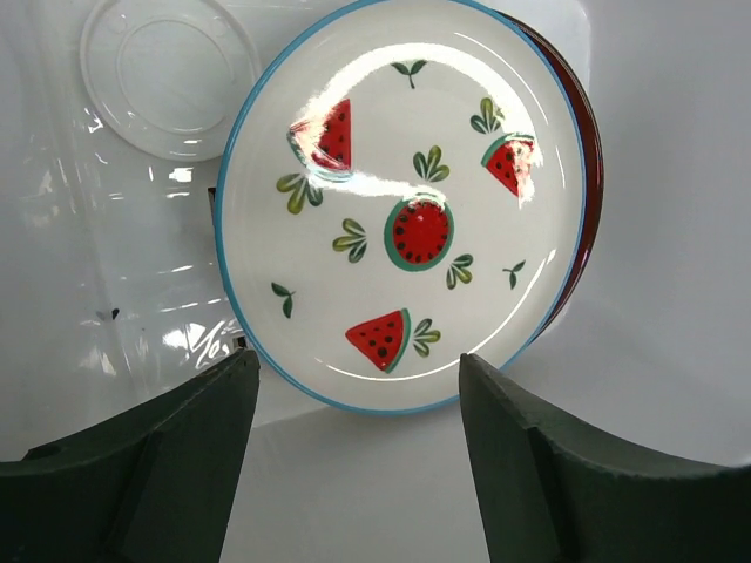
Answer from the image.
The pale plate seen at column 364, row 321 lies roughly 9 cm from the fingertips.
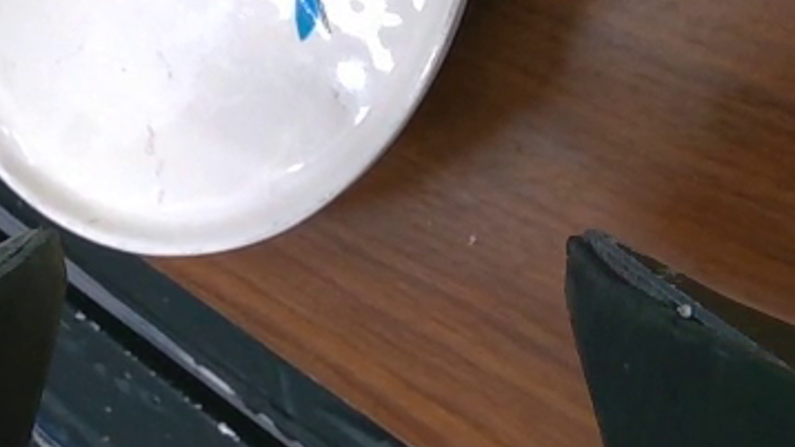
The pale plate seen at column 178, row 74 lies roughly 10 cm from the fingertips.
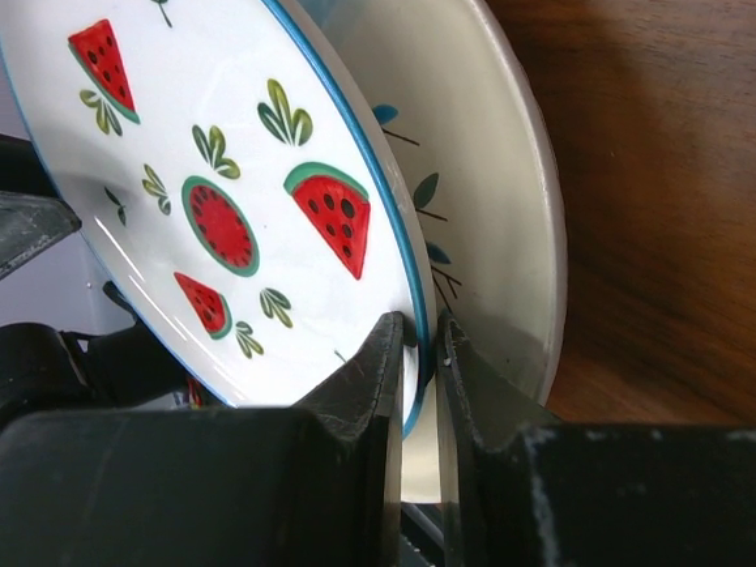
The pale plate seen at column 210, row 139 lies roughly 9 cm from the fingertips.
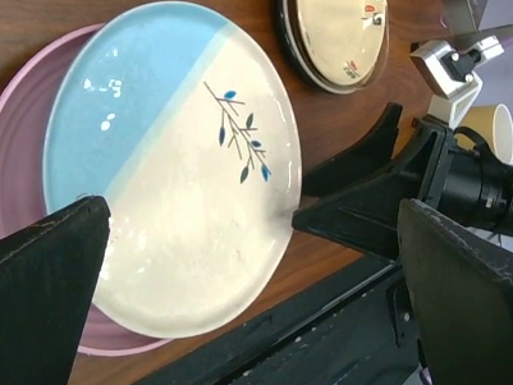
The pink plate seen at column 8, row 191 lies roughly 17 cm from the fingertips.
